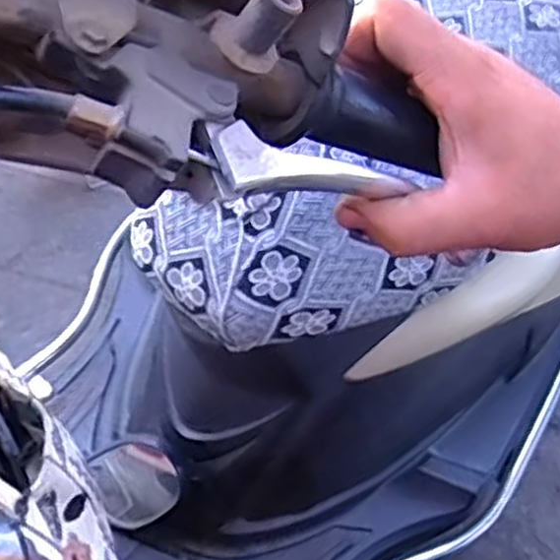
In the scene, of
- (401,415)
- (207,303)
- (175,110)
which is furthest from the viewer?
(401,415)

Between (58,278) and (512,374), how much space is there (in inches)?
40.14

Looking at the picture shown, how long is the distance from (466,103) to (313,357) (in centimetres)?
43.7

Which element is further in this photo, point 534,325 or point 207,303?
point 534,325

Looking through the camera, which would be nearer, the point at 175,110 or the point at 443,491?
the point at 175,110

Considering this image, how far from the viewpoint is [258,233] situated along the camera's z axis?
1.880 feet

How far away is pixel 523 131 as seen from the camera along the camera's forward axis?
281 millimetres

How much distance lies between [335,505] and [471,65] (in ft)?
1.994

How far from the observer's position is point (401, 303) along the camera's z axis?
0.655m

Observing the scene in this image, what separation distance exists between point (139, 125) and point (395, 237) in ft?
0.402

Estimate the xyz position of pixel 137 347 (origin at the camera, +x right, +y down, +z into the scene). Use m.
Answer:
(-0.168, 0.077, 0.915)

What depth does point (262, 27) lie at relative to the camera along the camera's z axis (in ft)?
0.717

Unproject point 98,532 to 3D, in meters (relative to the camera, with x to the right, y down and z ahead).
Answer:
(-0.123, 0.173, 0.553)

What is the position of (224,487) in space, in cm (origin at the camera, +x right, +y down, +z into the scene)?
(-5.1, 20.3, 76.6)

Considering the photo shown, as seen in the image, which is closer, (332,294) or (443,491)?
(332,294)

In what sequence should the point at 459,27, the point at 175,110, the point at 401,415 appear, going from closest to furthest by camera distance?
the point at 175,110
the point at 459,27
the point at 401,415

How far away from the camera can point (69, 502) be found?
51.5 cm

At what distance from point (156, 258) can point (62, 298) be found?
931mm

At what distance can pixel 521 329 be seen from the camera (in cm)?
80.9

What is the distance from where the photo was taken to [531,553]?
109.8cm

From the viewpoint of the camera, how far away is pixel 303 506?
79.0 cm

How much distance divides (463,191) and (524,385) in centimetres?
60.2

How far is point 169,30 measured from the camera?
0.239 meters
